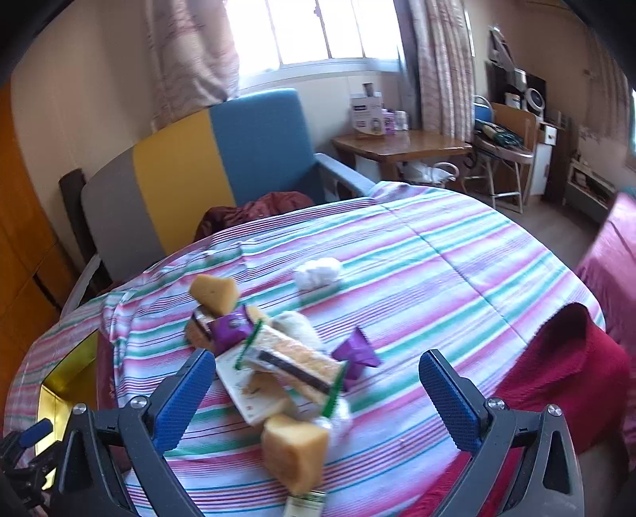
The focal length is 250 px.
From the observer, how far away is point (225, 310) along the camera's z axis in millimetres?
349

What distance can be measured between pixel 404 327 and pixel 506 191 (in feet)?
6.420

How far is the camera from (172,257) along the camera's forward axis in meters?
0.556

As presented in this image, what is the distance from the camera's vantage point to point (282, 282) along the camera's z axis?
0.413 m

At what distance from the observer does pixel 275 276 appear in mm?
424

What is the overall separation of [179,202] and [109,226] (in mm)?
395

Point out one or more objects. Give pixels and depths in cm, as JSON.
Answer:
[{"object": "yellow sponge block", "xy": [294, 453], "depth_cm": 15.8}]

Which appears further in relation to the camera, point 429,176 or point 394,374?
point 429,176

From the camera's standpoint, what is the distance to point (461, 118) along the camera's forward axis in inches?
40.22

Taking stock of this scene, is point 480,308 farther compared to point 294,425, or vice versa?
point 480,308

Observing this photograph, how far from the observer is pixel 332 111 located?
3.574 ft

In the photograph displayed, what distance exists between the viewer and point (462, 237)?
1.382 ft

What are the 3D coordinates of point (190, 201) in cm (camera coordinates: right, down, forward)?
(-51.4, -31.6, 87.1)

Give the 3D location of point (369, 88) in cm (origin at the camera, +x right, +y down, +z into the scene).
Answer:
(24.2, -86.8, 84.7)

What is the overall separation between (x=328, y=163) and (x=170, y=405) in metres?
0.965

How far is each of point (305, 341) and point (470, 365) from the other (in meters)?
0.201

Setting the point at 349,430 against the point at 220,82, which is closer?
the point at 349,430

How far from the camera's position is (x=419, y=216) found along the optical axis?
0.496 metres
